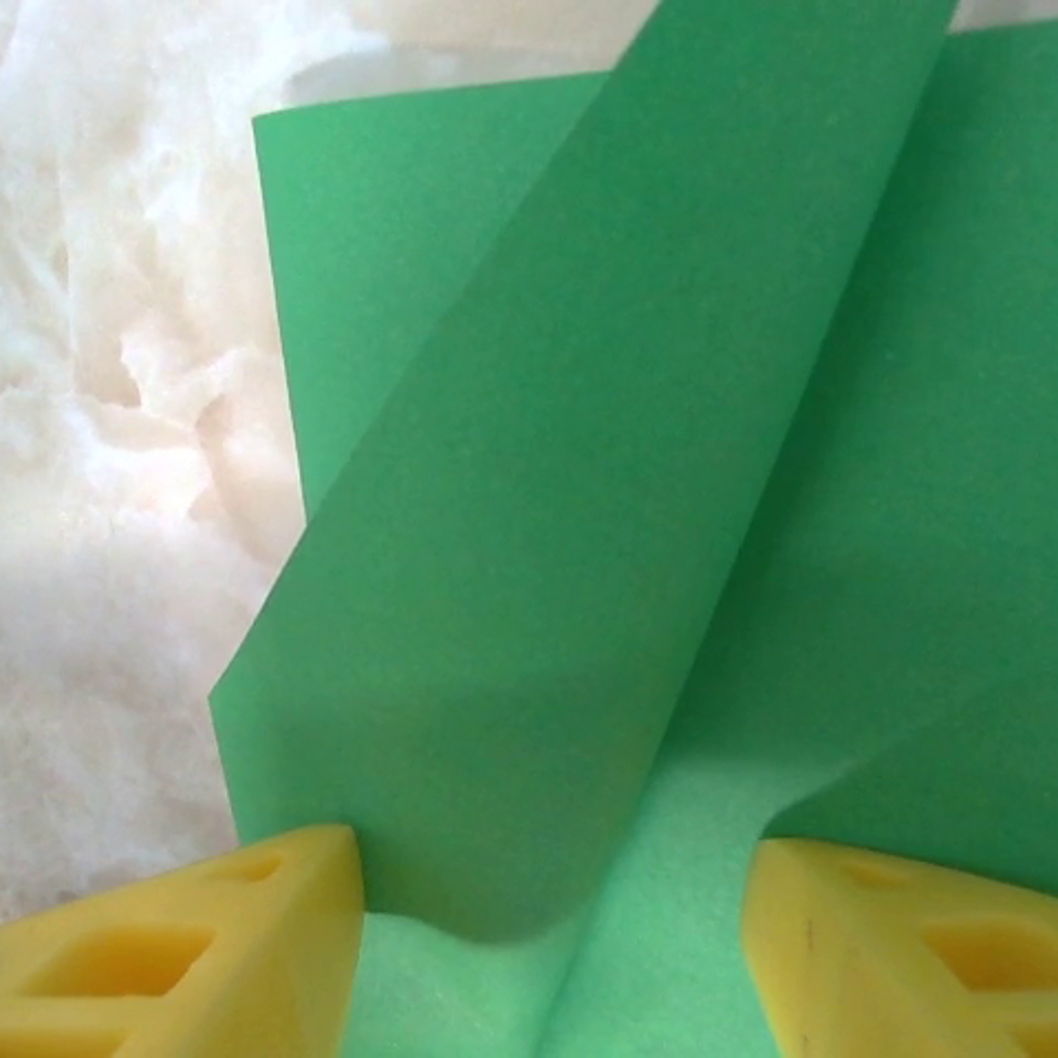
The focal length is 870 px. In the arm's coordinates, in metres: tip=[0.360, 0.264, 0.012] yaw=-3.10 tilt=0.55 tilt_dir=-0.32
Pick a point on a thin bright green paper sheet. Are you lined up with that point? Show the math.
Thin bright green paper sheet: pixel (984, 651)
Spot straight below the gripper: (582, 853)
Error right in the image ≈ 0.037 m
Error up in the image ≈ 0.028 m
Image right, in the arm's axes = (cos(yaw), sin(yaw)) = (cos(-3.10), sin(-3.10)) = (-0.999, -0.042)
Image up, in the arm's axes = (-sin(yaw), cos(yaw)) = (0.042, -0.999)
Move = error right × image right + error up × image up = 0.037 × (-0.999, -0.042) + 0.028 × (0.042, -0.999) = (-0.036, -0.030) m
New position = tip + move = (0.360, 0.264) + (-0.036, -0.030) = (0.324, 0.234) m
Distance to move = √((-0.036)² + (-0.030)²) = 0.047 m
Lined up (within 0.02 m)? 0.047 ≥ 0.02, so no
